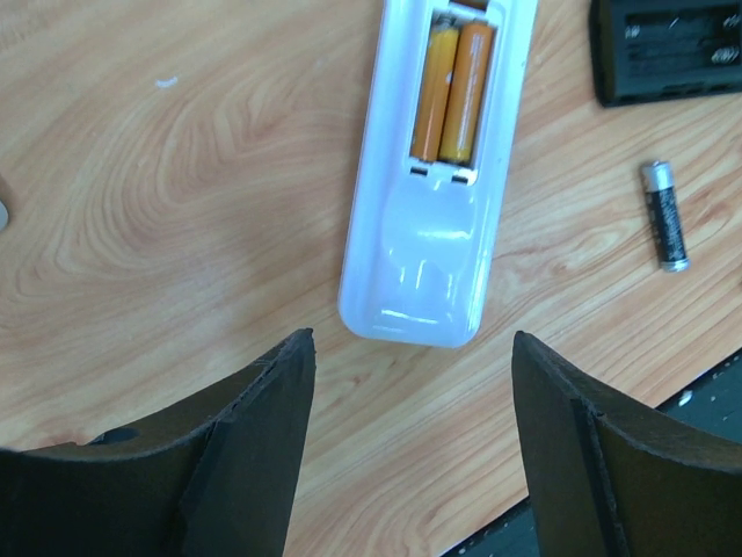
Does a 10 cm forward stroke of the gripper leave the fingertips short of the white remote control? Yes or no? No
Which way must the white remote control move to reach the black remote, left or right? Right
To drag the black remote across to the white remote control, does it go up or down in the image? Down
